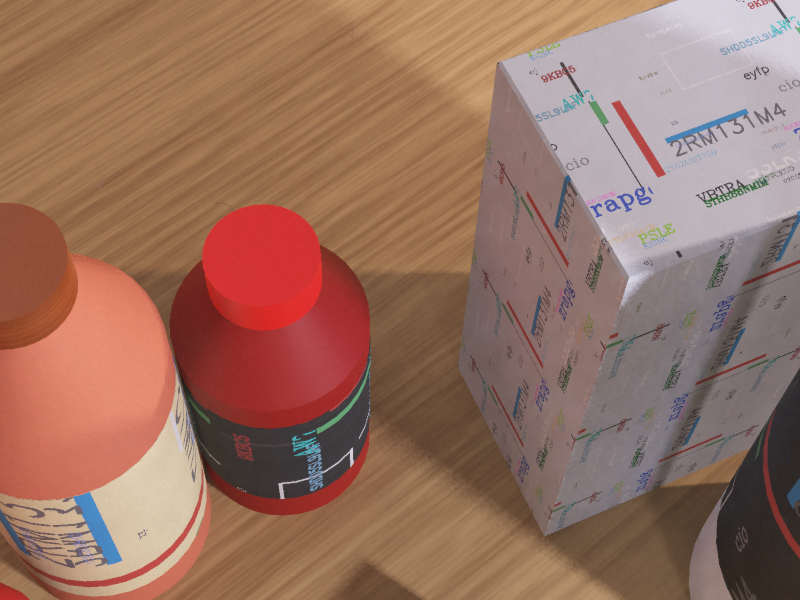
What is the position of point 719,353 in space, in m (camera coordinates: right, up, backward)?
(0.083, -0.014, -0.371)

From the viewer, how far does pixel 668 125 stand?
0.325 meters

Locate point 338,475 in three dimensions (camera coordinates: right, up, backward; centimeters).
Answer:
(-1.9, -5.4, -44.0)

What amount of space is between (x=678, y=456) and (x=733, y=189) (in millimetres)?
141

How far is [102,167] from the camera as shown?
51.3 cm

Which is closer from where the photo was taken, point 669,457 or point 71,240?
point 669,457

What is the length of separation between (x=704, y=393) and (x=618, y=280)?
9.7 centimetres

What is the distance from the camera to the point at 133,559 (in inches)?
15.91

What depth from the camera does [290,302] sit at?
0.358m

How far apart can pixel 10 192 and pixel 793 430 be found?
296 mm

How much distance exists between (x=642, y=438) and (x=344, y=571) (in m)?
0.104

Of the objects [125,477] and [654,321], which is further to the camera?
[125,477]

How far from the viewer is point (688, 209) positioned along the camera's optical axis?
1.030ft

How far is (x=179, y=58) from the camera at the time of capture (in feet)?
1.762

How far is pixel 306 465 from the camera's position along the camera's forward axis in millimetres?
419

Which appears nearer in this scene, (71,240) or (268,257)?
(268,257)

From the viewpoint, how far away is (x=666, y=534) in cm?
45.2
